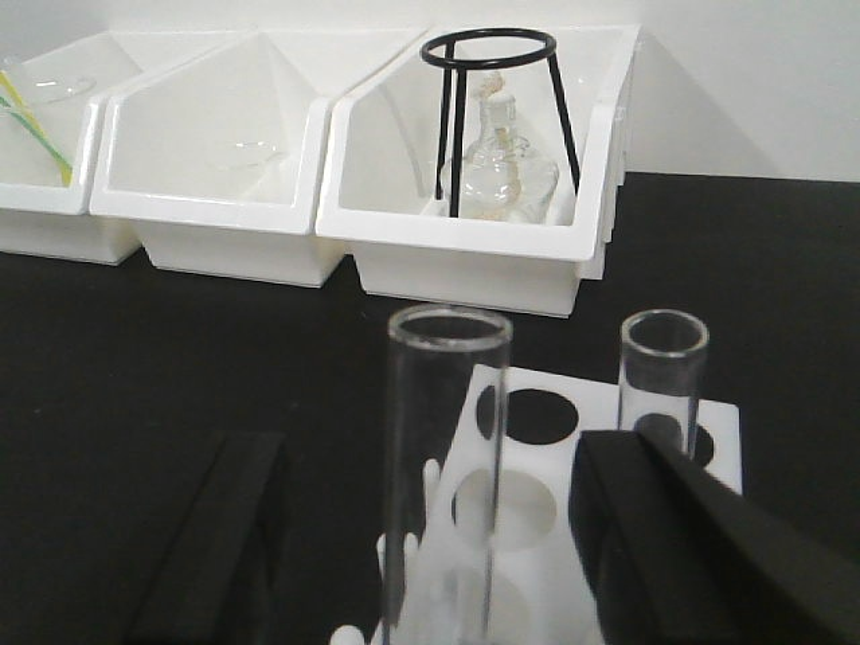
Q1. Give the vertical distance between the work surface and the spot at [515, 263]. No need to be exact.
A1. Its height is 4 cm.

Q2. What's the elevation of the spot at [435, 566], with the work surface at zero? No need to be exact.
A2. Its height is 12 cm.

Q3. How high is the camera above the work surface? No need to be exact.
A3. The camera is at 23 cm.

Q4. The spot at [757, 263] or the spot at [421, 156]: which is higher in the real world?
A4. It's the spot at [421, 156].

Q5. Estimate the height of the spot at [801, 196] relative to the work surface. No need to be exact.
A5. Its height is 0 cm.

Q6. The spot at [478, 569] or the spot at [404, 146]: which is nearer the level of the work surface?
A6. The spot at [404, 146] is lower.

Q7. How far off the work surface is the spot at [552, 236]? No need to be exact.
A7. Its height is 6 cm.

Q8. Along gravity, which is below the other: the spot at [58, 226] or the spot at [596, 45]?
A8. It's the spot at [58, 226].

